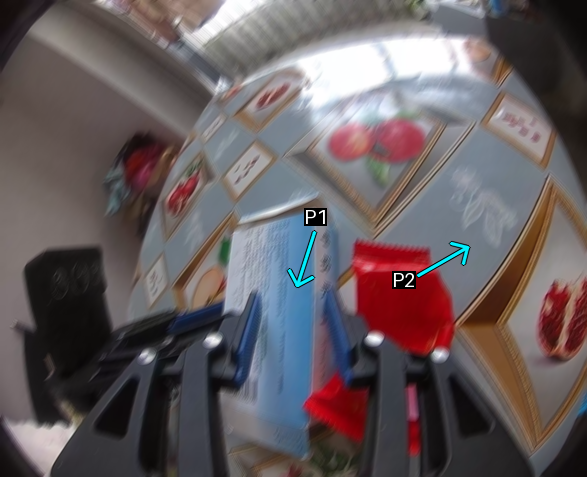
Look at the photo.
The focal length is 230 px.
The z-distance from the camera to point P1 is 124 mm.
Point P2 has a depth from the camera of 103 mm.
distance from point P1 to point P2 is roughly 104 mm
